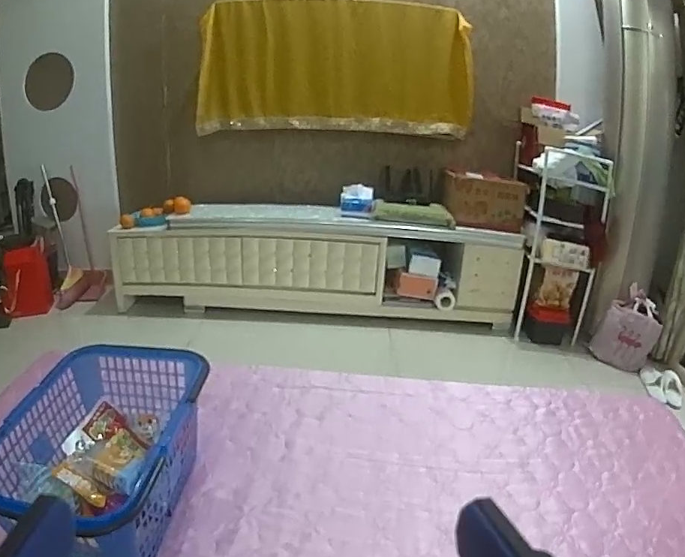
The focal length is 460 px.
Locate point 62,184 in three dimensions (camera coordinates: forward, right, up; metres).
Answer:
(1.871, -1.289, 0.506)

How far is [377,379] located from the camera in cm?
67.0

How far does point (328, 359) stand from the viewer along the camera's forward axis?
5.034ft

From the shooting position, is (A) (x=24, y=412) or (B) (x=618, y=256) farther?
(B) (x=618, y=256)

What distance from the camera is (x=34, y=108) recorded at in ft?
5.71

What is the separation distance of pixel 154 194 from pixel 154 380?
1.71m

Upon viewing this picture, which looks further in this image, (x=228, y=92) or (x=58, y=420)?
(x=228, y=92)

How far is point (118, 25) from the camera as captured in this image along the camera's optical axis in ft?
5.48

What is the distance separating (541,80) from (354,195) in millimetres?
1024

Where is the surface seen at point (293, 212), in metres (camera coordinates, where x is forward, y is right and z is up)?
(1.821, -0.188, 0.266)

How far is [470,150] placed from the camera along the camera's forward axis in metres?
1.90

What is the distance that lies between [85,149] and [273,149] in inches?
34.41

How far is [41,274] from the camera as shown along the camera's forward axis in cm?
171.7

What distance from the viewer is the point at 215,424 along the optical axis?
54.4 cm

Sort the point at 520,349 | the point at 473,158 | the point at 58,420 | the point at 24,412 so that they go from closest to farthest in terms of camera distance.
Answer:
the point at 24,412 < the point at 58,420 < the point at 520,349 < the point at 473,158

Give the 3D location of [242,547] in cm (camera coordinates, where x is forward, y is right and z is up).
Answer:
(36.8, -8.8, -24.9)

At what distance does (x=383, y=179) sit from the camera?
1955 mm

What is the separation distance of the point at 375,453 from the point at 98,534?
349mm

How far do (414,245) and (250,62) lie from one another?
0.98 m

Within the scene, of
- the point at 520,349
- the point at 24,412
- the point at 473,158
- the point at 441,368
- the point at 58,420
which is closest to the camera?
the point at 24,412

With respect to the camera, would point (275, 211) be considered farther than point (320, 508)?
Yes

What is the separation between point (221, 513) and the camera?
407 millimetres

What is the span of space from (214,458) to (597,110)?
209.3cm
